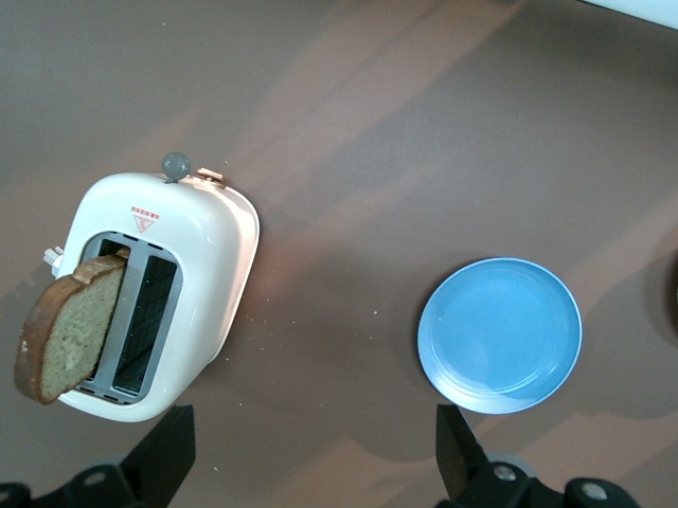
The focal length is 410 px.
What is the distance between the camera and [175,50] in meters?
0.474

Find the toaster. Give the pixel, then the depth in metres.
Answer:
[202,254], 0.345 metres

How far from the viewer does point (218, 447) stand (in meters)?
0.551

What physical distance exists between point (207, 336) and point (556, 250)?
42.1 cm

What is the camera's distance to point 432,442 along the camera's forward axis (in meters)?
0.549

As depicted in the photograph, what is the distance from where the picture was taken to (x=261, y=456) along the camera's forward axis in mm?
553

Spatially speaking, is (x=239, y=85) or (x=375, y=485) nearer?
(x=239, y=85)

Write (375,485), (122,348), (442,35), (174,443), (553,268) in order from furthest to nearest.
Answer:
(375,485), (553,268), (442,35), (122,348), (174,443)

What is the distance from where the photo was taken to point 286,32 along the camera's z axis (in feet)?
1.544

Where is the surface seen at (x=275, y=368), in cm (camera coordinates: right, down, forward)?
(-8.7, 14.3, 53.3)

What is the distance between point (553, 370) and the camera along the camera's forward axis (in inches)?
20.30

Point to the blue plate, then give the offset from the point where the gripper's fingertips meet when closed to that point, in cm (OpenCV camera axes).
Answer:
[498,332], offset (20.8, 3.2, 35.4)

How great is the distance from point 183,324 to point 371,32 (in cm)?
37.9

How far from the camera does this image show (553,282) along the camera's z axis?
19.36 inches

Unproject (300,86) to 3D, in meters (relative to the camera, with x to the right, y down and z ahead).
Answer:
(-0.049, -0.202, 0.479)

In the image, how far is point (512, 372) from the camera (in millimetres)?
525

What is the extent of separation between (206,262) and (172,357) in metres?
0.090

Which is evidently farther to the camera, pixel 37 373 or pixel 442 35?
pixel 442 35

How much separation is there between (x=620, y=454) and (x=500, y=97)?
49.7cm
